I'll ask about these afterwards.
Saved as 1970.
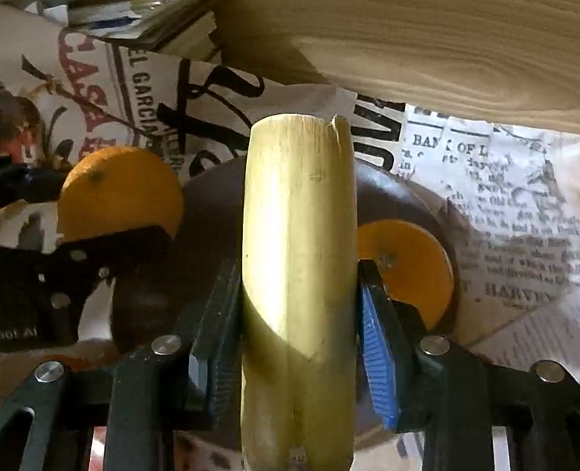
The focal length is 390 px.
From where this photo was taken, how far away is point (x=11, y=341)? 10.7 cm.
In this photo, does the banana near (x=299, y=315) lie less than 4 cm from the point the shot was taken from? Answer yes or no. No.
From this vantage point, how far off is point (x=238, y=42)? 32.0 cm.
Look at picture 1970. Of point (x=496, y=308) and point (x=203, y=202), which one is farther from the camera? Point (x=203, y=202).
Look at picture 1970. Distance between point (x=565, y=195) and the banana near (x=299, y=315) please 25.6 cm.
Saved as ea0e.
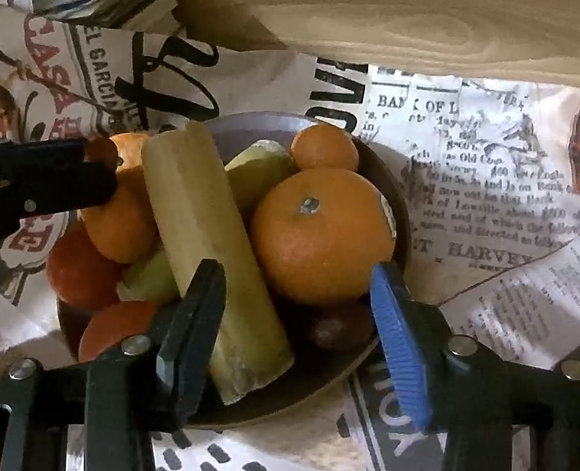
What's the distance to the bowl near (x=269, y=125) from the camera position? 24.5 cm.
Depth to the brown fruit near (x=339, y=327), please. 15.4 cm.
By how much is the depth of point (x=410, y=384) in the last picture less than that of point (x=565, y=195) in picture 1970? 16.2 cm.
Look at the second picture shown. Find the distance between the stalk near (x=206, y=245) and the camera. 13.9 cm.
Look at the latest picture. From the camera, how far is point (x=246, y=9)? 28.5 cm.
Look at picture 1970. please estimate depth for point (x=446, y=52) 24.7 cm.
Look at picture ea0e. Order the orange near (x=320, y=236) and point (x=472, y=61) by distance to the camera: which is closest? The orange near (x=320, y=236).
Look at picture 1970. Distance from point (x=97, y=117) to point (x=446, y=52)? 28.2 cm.
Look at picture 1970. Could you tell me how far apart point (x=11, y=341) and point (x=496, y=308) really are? 23.0 cm.
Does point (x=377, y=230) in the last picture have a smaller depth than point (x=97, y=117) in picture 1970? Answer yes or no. Yes.
